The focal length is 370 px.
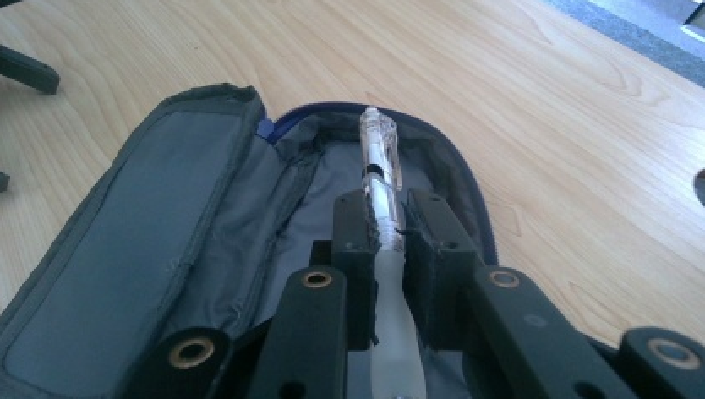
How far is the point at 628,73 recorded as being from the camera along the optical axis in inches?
11.77

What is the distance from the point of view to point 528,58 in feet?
1.02

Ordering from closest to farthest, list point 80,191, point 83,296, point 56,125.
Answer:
1. point 83,296
2. point 80,191
3. point 56,125

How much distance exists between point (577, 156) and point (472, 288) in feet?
0.78

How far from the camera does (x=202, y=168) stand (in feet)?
0.71

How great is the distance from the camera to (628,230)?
22.9 cm

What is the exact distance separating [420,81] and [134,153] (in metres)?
0.22

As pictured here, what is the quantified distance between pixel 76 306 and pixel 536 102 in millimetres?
330

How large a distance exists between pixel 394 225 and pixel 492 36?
285 mm

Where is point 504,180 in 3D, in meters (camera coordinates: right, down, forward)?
(0.104, -0.013, 0.250)

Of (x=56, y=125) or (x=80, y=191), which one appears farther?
(x=56, y=125)

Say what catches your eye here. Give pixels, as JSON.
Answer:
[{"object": "clear plastic pen", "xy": [382, 178]}]

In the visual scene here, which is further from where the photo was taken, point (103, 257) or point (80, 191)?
point (80, 191)

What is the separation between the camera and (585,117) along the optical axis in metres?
0.28

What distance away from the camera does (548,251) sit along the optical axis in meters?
0.22

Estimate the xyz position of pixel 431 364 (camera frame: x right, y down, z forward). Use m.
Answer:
(0.039, 0.081, 0.180)

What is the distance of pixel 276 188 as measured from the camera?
24.0 centimetres

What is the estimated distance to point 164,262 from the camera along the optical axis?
0.19 m
